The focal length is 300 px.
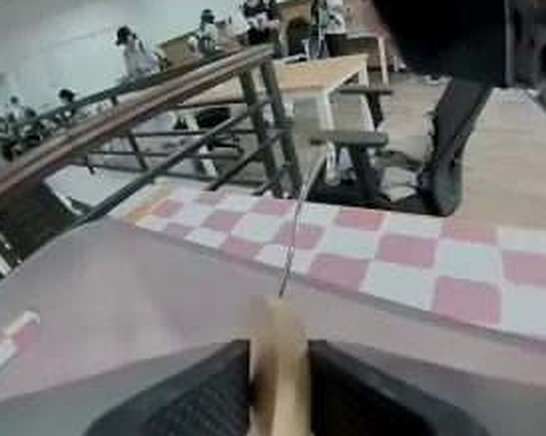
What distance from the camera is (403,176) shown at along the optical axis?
3.385ft

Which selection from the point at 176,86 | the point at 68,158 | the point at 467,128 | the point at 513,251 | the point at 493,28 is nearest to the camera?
the point at 493,28

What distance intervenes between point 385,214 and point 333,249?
0.397 feet

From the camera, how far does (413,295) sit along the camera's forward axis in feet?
1.230

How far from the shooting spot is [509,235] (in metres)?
0.394

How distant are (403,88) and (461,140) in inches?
130.13

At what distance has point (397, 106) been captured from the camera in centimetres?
314.0

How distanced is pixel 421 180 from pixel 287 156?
0.734 meters

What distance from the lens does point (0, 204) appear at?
57.8cm

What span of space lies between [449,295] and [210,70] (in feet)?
3.529

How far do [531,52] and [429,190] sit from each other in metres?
0.996

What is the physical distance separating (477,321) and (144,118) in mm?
978

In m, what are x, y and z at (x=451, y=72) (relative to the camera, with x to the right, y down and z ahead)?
(0.070, -0.056, 0.099)

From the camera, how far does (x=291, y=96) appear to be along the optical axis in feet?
5.217

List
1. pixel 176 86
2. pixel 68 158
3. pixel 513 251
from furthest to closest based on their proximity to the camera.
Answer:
1. pixel 176 86
2. pixel 68 158
3. pixel 513 251

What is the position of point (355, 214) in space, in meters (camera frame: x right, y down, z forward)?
(0.151, -0.007, 0.539)

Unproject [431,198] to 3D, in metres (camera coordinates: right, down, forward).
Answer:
(0.549, -0.064, 0.970)

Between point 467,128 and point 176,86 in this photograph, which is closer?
point 467,128

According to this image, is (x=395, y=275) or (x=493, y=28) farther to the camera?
(x=395, y=275)

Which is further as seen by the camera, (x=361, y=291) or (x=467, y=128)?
(x=467, y=128)

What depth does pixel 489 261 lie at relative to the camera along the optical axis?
1.229ft

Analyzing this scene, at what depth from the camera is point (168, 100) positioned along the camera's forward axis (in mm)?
920

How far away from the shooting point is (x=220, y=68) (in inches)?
42.97
